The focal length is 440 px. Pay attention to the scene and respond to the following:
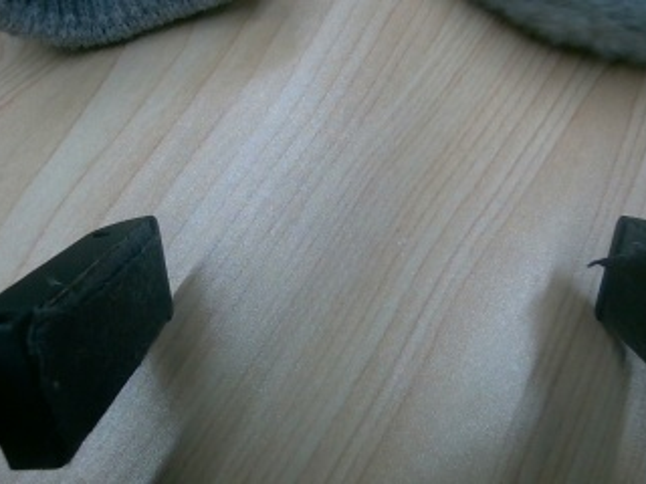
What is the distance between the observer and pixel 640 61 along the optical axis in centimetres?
11.6

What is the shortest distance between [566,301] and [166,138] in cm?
10.4

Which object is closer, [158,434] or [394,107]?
[158,434]

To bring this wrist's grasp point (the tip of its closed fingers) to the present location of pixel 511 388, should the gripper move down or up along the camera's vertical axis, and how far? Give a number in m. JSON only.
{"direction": "down", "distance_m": 0.028}

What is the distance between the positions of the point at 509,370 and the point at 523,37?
3.74 inches

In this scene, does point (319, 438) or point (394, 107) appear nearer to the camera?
point (319, 438)

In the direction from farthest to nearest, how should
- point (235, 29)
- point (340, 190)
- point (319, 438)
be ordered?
point (235, 29), point (340, 190), point (319, 438)

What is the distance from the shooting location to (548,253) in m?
0.10

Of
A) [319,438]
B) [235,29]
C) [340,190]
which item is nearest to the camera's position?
[319,438]

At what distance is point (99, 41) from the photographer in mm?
124

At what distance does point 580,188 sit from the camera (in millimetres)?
103

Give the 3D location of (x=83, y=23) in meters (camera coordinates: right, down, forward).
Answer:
(-0.062, -0.058, 0.119)

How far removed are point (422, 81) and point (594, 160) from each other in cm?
4.9

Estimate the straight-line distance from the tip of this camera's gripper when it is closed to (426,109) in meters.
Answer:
0.04

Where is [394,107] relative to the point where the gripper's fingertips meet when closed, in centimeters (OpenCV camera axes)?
(0.1, -3.8, 0.5)

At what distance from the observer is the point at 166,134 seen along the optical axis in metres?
0.12

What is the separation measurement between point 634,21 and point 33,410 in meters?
0.15

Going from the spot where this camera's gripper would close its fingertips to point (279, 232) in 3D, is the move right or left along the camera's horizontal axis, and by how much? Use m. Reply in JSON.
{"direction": "left", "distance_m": 0.028}

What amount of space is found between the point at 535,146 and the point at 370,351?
67 millimetres

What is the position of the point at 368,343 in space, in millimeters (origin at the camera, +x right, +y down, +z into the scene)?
(10, 21, 92)

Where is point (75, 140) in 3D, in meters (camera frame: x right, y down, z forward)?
(-0.063, -0.026, 0.117)

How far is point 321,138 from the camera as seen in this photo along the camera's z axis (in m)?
0.11

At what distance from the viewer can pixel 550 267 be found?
0.315ft

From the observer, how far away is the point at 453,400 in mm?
87

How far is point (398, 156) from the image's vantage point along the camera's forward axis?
10.9 centimetres

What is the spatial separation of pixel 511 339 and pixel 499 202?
0.03 metres

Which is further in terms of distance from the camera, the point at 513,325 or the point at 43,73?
the point at 43,73
